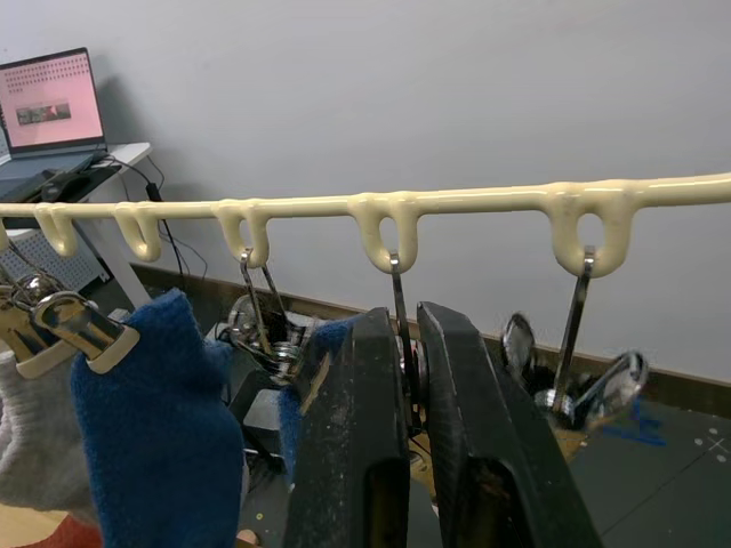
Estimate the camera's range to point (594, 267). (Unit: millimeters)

99 millimetres

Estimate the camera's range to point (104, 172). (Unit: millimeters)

935 millimetres

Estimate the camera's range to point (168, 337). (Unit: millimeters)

194 millimetres

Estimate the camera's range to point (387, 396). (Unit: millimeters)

68 millimetres

